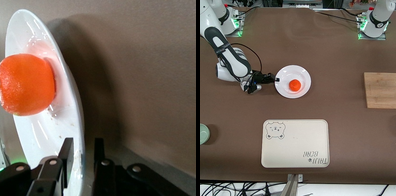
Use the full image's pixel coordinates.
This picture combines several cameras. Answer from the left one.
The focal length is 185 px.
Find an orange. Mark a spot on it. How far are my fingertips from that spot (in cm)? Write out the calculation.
Where the fingertips would meet: at (84, 149), depth ~ 16.4 cm
Orange: at (26, 84), depth ~ 18.9 cm
Forward = object depth - fingertip depth = 18.9 - 16.4 = 2.5 cm
Right of the fingertips ~ -6.1 cm
Down from the fingertips ~ -5.8 cm
Total distance = sqrt(forward**2 + right**2 + down**2) = sqrt(2.5**2 + (-6.1)**2 + (-5.8)**2) = 8.8 cm
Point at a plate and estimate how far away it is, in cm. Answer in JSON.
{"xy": [38, 34], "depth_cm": 21.1}
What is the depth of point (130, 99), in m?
0.14
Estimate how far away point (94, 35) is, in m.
0.16
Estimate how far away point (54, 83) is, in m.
0.22
